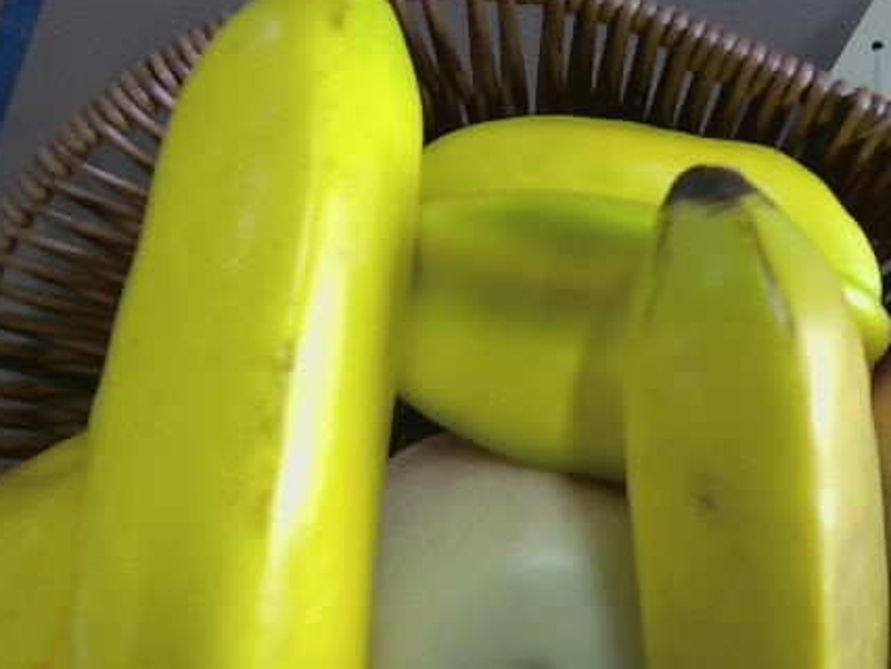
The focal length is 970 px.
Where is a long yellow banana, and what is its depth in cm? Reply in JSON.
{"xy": [754, 486], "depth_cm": 12.7}
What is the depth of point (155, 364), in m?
0.133
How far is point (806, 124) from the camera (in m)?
0.187
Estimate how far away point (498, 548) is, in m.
0.160
